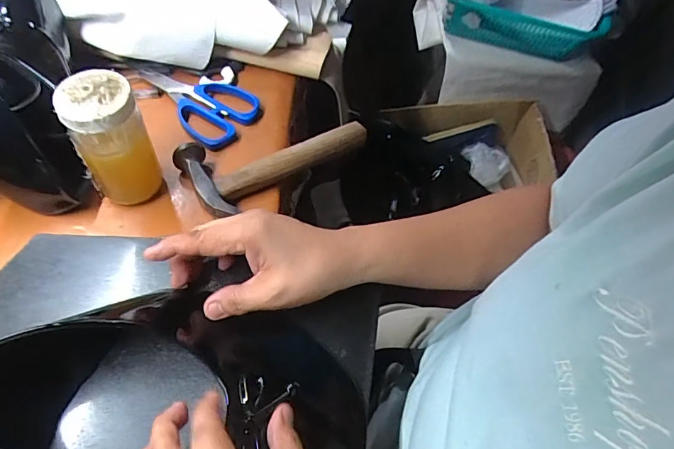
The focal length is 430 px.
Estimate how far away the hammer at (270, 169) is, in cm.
44.4
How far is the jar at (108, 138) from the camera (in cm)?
38.2
